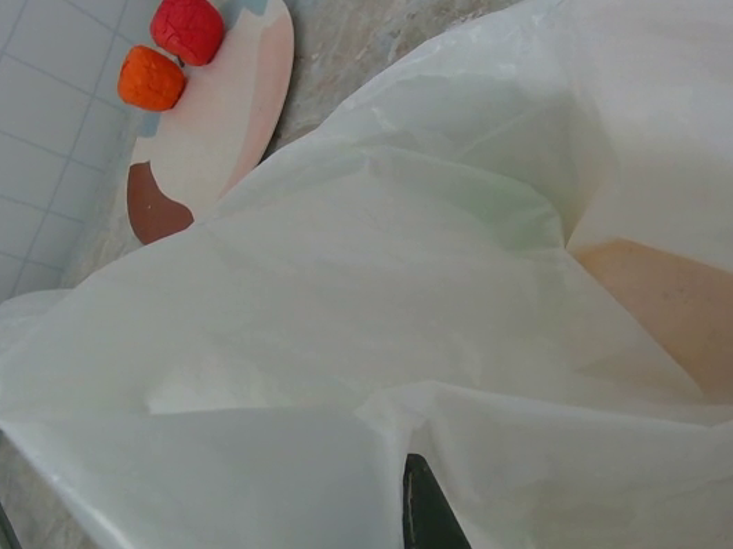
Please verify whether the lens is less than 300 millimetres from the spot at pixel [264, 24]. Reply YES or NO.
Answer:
NO
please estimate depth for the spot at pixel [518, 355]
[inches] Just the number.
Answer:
8.1
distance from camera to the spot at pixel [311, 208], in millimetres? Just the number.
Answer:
208
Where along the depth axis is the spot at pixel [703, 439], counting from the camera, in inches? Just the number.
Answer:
6.6
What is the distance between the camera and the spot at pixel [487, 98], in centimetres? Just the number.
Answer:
20.9
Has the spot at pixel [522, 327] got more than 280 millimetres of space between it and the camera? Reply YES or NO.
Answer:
NO
